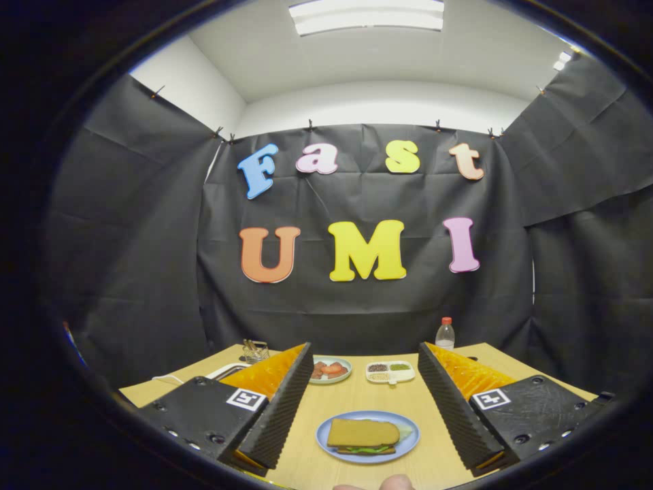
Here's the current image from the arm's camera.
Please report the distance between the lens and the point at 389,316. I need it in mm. Roughly 899 millimetres.
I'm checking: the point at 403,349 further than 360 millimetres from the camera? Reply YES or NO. YES.
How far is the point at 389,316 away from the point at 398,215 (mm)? Roughly 546 millimetres.
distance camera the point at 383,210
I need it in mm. Roughly 1009 millimetres.
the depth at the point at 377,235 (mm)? Roughly 995 millimetres.
